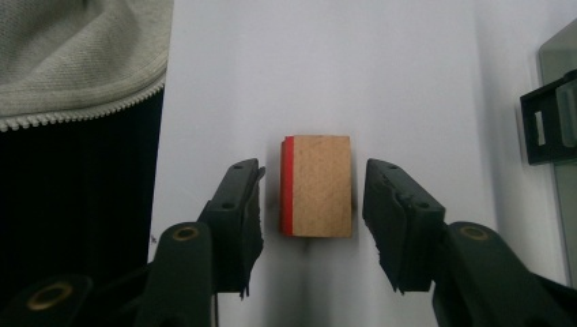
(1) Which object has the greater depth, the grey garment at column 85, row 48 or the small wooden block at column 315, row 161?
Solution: grey garment
